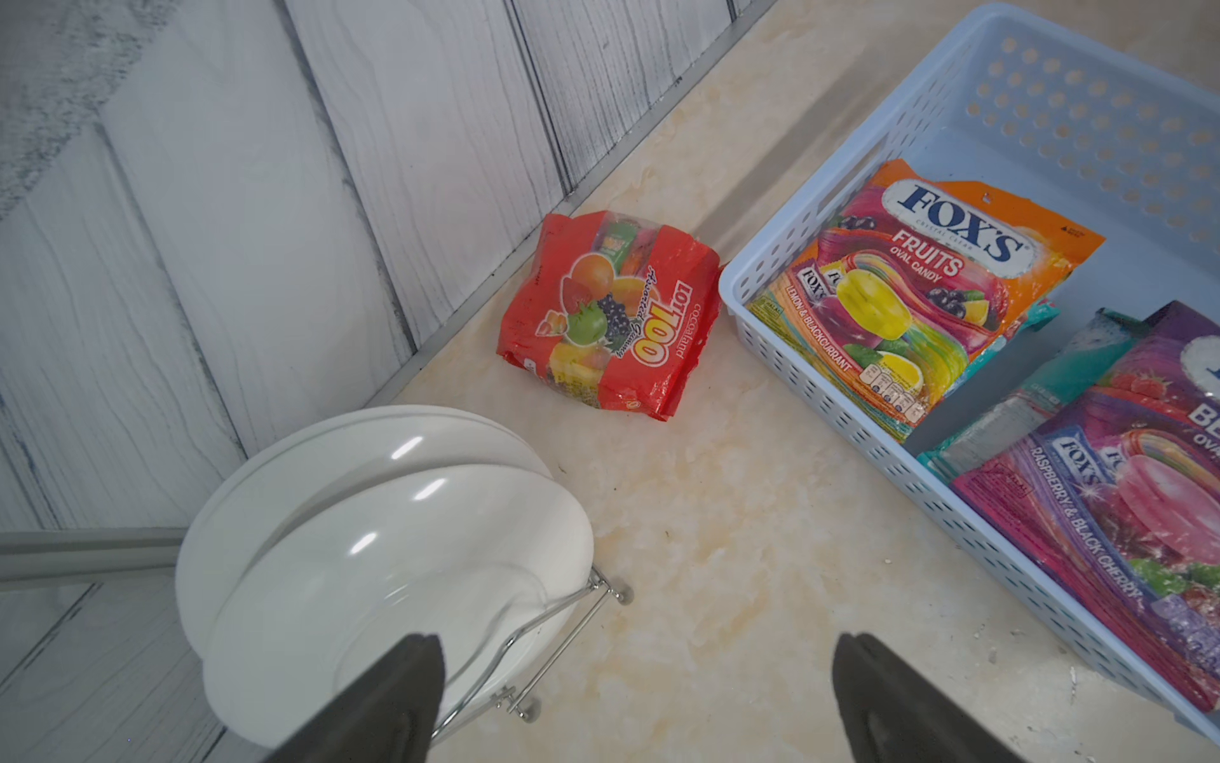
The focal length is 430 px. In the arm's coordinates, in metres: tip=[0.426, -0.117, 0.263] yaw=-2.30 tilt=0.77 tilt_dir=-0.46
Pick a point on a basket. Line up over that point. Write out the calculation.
Basket: at (1023, 109)
Where the gripper would land: (709, 561)
Error right in the picture ≈ 0.231 m
Error up in the picture ≈ 0.279 m
Picture right, in the arm's axes = (cos(yaw), sin(yaw)) = (cos(-2.30), sin(-2.30)) = (-0.666, -0.746)
Picture up, in the arm's axes = (-sin(yaw), cos(yaw)) = (0.746, -0.666)
Move = error right · picture right + error up · picture up = 0.231 · (-0.666, -0.746) + 0.279 · (0.746, -0.666) = (0.054, -0.358) m
New position = tip + move = (0.426, -0.117) + (0.054, -0.358) = (0.480, -0.475) m
Distance to move = √(0.054² + (-0.358)²) = 0.362 m
Already lined up (within 0.02 m)? 0.362 ≥ 0.02, so no
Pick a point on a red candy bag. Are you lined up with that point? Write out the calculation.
Red candy bag: at (616, 306)
Where the gripper would land: (709, 561)
Error right in the picture ≈ -0.055 m
Error up in the picture ≈ 0.179 m
Picture right, in the arm's axes = (cos(yaw), sin(yaw)) = (cos(-2.30), sin(-2.30)) = (-0.666, -0.746)
Picture up, in the arm's axes = (-sin(yaw), cos(yaw)) = (0.746, -0.666)
Move = error right · picture right + error up · picture up = -0.055 · (-0.666, -0.746) + 0.179 · (0.746, -0.666) = (0.170, -0.078) m
New position = tip + move = (0.426, -0.117) + (0.170, -0.078) = (0.596, -0.195) m
Distance to move = √(0.170² + (-0.078)²) = 0.187 m
Lined up (within 0.02 m)? 0.187 ≥ 0.02, so no
